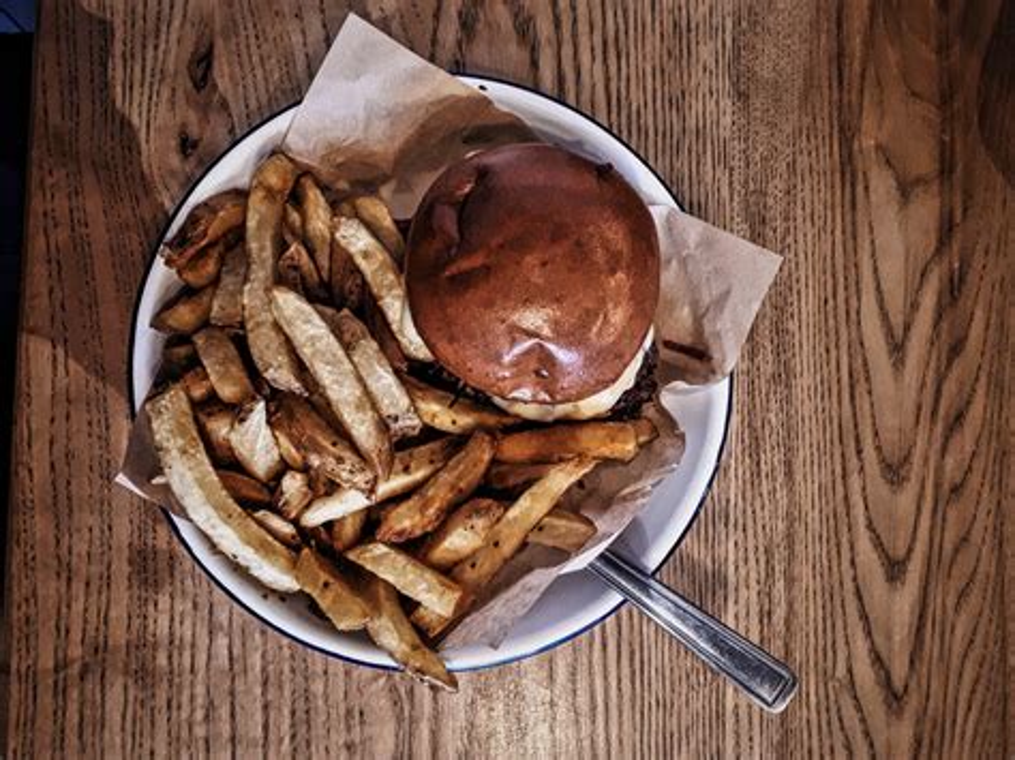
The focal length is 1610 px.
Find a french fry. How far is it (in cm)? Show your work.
Position in the image: (264, 270)
Opposite edges: (264, 161), (275, 386)
Size in pixels = √((275 - 264)² + (386 - 161)²) = 225 px
True size ≈ 8.8 cm
Depth = focal length · true size / size in pixels = 1610 · 8.8 / 225 = 63.0 cm
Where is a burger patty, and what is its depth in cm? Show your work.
Position in the image: (617, 409)
Opposite edges: (412, 373), (658, 388)
Size in pixels = √((658 - 412)² + (388 - 373)²) = 246 px
True size ≈ 10.0 cm
Depth = focal length · true size / size in pixels = 1610 · 10.0 / 246 = 65.4 cm
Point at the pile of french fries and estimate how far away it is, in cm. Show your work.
Position in the image: (343, 420)
Opposite edges: (189, 215), (480, 596)
Size in pixels = √((480 - 189)² + (596 - 215)²) = 479 px
True size ≈ 18.7 cm
Depth = focal length · true size / size in pixels = 1610 · 18.7 / 479 = 62.9 cm
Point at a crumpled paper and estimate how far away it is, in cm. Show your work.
Position in the image: (401, 157)
Opposite edges: (330, 54), (664, 472)
Size in pixels = √((664 - 330)² + (472 - 54)²) = 535 px
True size ≈ 22.1 cm
Depth = focal length · true size / size in pixels = 1610 · 22.1 / 535 = 66.5 cm
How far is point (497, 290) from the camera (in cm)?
60.2
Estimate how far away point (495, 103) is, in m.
0.67
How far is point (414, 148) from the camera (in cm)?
67.4
